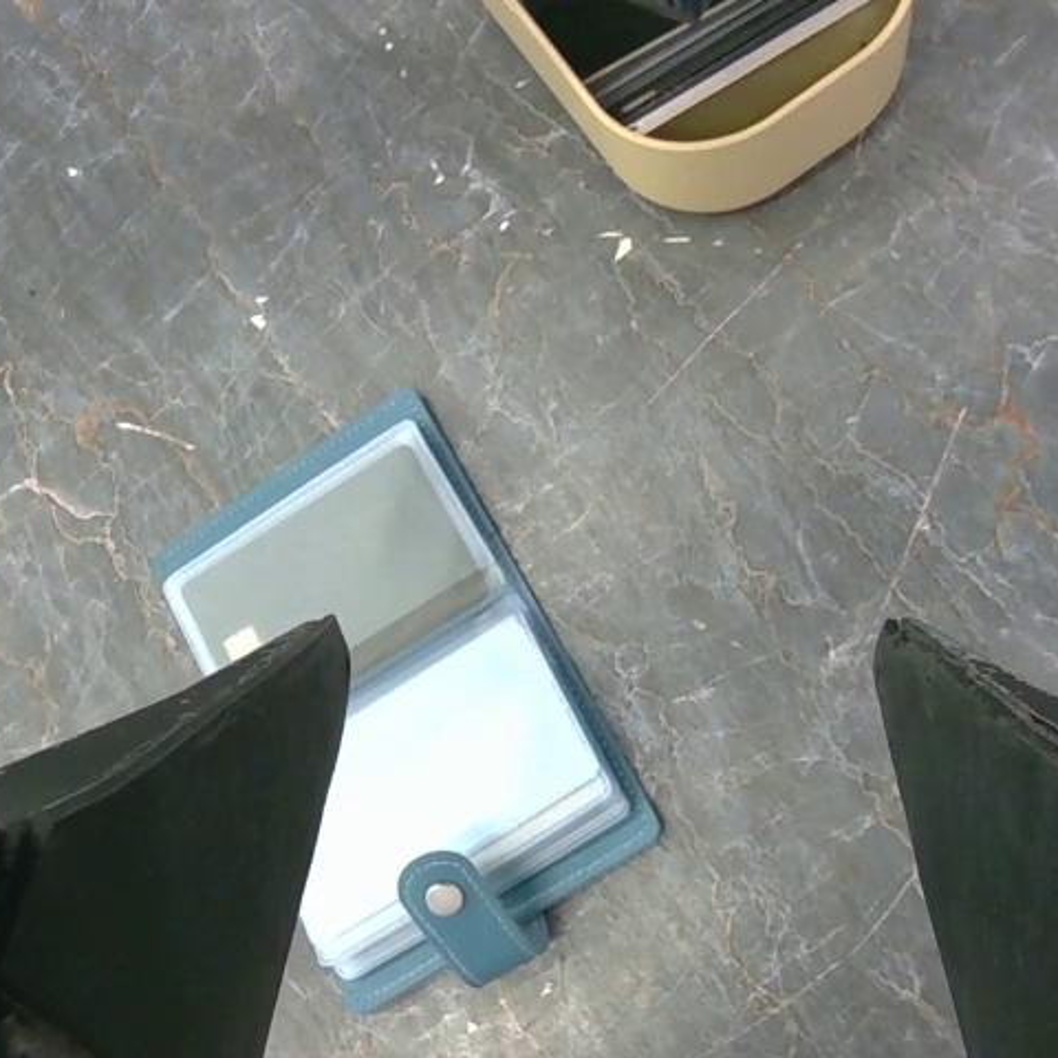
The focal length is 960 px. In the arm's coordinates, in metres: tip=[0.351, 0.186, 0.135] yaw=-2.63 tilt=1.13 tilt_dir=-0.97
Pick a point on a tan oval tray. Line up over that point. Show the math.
Tan oval tray: pixel (743, 144)
Spot straight below the gripper: (693, 692)
Gap right in the image ≈ 0.020 m
Gap up in the image ≈ 0.145 m
Image right, in the arm's axes = (cos(yaw), sin(yaw)) = (cos(-2.63), sin(-2.63)) = (-0.872, -0.490)
Image up, in the arm's axes = (-sin(yaw), cos(yaw)) = (0.490, -0.872)
Move = gap right × image right + gap up × image up = 0.020 × (-0.872, -0.490) + 0.145 × (0.490, -0.872) = (0.054, -0.136) m
New position = tip + move = (0.351, 0.186) + (0.054, -0.136) = (0.405, 0.050) m
Length of the move = √(0.054² + (-0.136)²) = 0.146 m
Lined up to begin with (within 0.02 m)? 0.146 ≥ 0.02, so no
